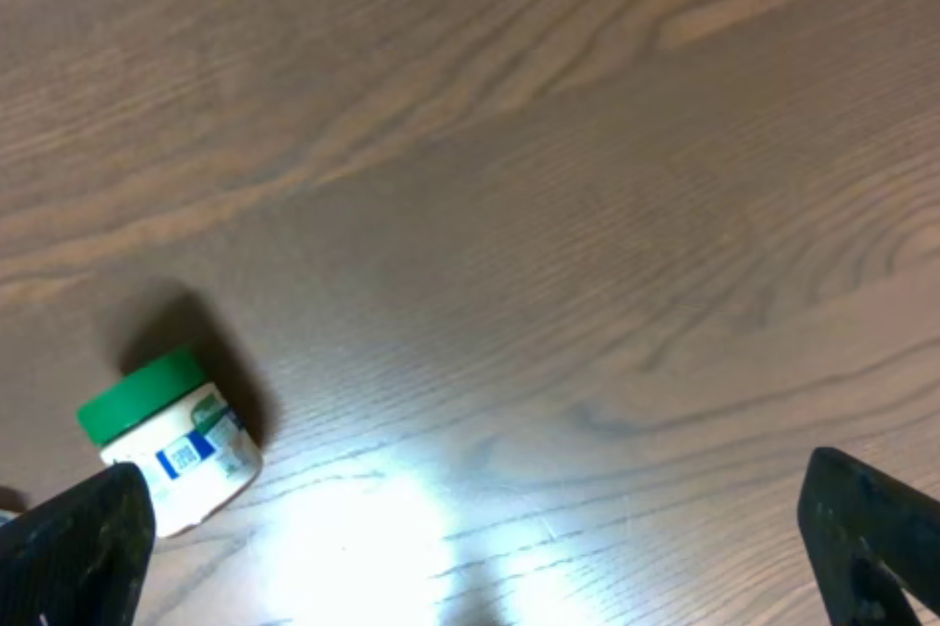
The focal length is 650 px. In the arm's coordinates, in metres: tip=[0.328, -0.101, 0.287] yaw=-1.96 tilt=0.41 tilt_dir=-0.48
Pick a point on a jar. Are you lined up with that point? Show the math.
Jar: pixel (161, 422)
Going straight down, the gripper lands at: (446, 324)
Gap right in the image ≈ -0.143 m
Gap up in the image ≈ -0.044 m
Image right, in the arm's axes = (cos(yaw), sin(yaw)) = (cos(-1.96), sin(-1.96)) = (-0.379, -0.925)
Image up, in the arm's axes = (-sin(yaw), cos(yaw)) = (0.925, -0.379)
Move = gap right × image right + gap up × image up = -0.143 × (-0.379, -0.925) + (-0.044) × (0.925, -0.379) = (0.013, 0.149) m
New position = tip + move = (0.328, -0.101) + (0.013, 0.149) = (0.341, 0.048) m
Length of the move = √(0.013² + 0.149²) = 0.150 m
Lined up (within 0.02 m)? 0.150 ≥ 0.02, so no
